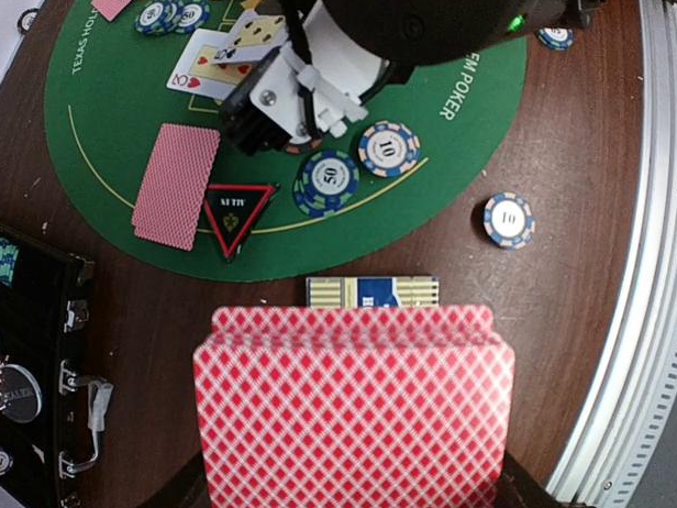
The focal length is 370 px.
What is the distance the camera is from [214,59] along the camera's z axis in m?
0.271

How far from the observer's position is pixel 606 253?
0.855ft

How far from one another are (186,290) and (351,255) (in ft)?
0.432

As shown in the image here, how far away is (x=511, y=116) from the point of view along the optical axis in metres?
0.265

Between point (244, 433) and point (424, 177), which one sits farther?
point (424, 177)

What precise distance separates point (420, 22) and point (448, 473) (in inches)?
3.97

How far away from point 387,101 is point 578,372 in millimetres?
275

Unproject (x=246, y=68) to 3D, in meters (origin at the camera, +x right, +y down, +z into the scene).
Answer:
(-0.076, -0.152, 0.273)

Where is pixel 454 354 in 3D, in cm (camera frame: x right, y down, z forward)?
(2.2, 1.9, 6.6)

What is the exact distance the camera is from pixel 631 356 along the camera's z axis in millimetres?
255

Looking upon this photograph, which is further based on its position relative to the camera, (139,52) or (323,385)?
(139,52)

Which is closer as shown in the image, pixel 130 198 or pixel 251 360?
pixel 251 360

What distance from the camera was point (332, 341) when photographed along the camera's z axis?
0.227 feet

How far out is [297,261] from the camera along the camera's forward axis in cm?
26.8

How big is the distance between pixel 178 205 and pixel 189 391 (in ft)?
0.490

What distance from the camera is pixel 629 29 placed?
0.263m

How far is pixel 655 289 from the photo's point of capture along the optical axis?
25.5cm

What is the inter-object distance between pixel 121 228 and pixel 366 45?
267mm

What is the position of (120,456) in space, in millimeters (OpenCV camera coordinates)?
(-208, 190, 272)

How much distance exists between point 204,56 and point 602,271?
0.388m

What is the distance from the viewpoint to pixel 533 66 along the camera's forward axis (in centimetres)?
26.7
